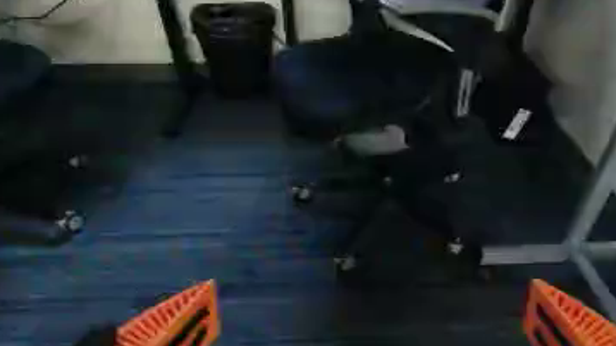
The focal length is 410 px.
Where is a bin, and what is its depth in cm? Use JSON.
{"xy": [236, 42], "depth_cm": 194.9}
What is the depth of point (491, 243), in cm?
140.0
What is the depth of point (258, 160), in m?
1.738
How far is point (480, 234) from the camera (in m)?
1.431
